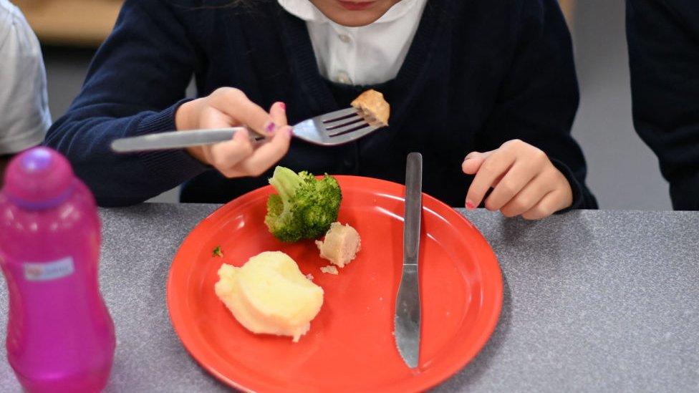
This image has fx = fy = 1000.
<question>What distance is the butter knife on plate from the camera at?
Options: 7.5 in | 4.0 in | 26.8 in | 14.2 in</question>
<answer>26.8 in</answer>
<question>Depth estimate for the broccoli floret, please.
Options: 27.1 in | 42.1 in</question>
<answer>27.1 in</answer>
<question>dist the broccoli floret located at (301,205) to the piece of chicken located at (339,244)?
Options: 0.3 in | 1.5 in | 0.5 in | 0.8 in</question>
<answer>1.5 in</answer>
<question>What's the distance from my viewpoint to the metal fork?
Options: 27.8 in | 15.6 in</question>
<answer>27.8 in</answer>
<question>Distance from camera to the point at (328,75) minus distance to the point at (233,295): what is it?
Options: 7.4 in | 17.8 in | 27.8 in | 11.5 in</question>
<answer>7.4 in</answer>
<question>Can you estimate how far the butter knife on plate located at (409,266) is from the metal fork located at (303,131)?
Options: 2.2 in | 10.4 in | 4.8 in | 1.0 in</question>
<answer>4.8 in</answer>
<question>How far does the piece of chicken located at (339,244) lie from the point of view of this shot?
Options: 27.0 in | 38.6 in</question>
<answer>27.0 in</answer>
